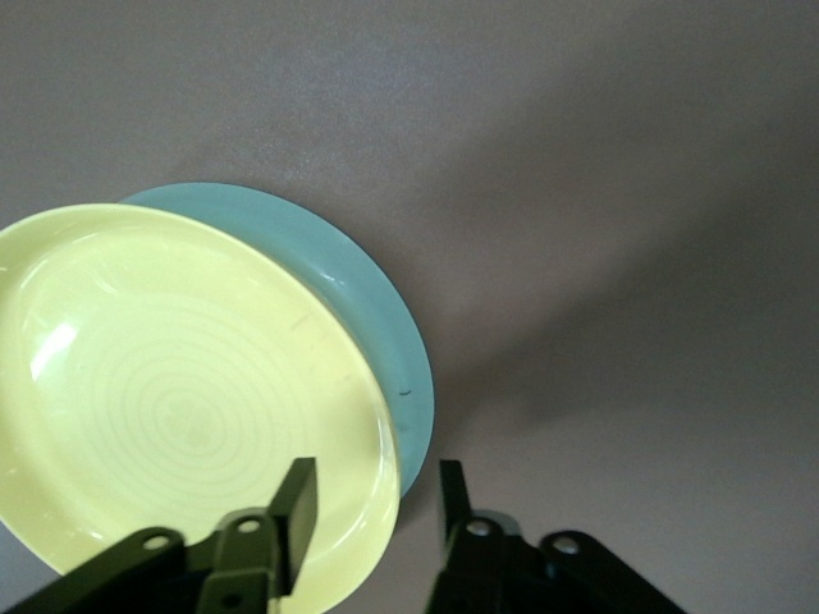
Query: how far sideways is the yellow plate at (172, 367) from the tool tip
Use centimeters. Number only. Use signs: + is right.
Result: -8.9
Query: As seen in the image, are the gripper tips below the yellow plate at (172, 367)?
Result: yes
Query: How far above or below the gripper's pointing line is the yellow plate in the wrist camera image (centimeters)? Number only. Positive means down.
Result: -3.0
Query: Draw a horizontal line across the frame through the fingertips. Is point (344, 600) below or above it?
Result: below
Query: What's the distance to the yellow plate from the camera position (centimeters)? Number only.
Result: 20.6
